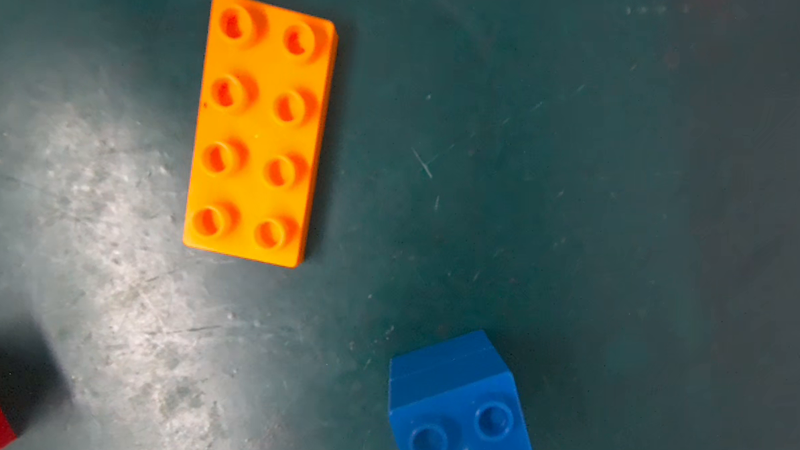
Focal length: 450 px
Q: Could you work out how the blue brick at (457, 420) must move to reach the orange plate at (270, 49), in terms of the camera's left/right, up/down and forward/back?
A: Left 50 millimetres / up 92 millimetres / forward 11 millimetres
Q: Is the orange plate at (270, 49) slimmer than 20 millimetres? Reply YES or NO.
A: NO
